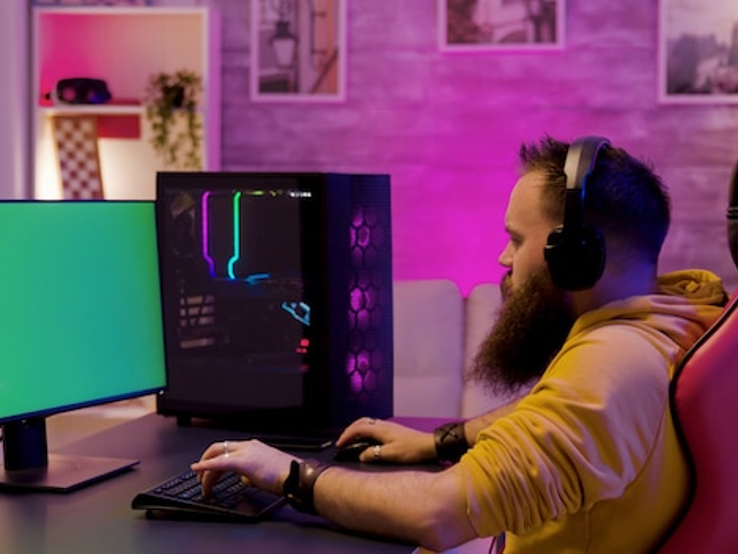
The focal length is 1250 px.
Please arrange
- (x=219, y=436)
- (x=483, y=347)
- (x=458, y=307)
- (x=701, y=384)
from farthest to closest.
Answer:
(x=458, y=307), (x=219, y=436), (x=483, y=347), (x=701, y=384)

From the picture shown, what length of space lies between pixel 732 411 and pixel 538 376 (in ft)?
1.69

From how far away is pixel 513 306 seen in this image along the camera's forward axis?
191cm

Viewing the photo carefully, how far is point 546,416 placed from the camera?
5.23ft

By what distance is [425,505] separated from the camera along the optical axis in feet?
5.27

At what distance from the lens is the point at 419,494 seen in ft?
5.31

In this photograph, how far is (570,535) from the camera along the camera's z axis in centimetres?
171

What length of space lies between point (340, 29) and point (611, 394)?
3.15 metres

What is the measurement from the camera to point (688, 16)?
436 centimetres

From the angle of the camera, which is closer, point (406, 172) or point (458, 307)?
point (458, 307)

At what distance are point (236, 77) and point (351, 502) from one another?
315 cm

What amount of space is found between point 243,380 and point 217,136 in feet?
7.12

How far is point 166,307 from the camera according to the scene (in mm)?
2587

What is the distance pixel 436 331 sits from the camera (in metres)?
3.68

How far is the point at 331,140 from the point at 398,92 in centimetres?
30

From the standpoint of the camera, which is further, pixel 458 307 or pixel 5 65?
pixel 5 65

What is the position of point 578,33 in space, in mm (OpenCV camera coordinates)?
(740, -860, 4422)

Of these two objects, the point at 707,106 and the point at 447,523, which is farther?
the point at 707,106

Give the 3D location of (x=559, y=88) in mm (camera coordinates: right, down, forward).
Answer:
(676, -668, 4442)

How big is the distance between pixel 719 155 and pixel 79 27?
2384mm

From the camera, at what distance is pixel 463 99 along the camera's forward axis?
449 centimetres

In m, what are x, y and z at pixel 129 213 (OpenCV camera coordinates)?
(-0.42, -0.11, 2.20)

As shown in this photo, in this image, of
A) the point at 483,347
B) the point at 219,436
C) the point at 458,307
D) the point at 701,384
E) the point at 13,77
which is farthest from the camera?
the point at 13,77
